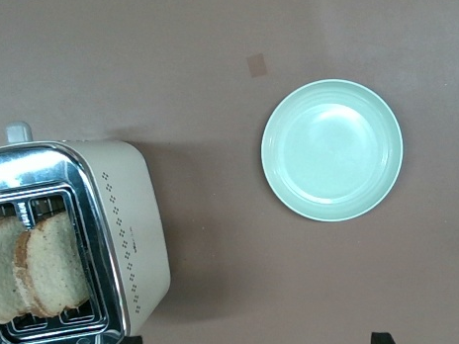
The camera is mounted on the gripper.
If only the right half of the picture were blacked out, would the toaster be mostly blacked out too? no
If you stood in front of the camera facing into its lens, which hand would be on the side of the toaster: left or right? right
